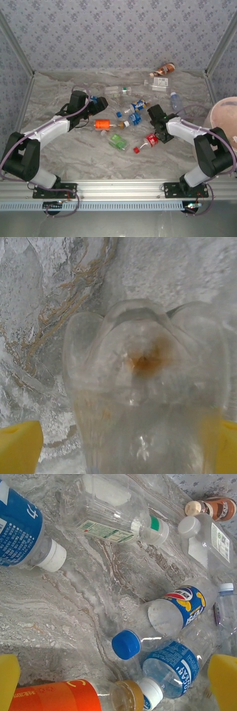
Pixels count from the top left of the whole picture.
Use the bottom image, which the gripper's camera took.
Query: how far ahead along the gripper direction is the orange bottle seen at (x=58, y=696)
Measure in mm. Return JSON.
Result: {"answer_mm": 31}
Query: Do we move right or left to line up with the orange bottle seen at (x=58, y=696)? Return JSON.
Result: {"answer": "left"}
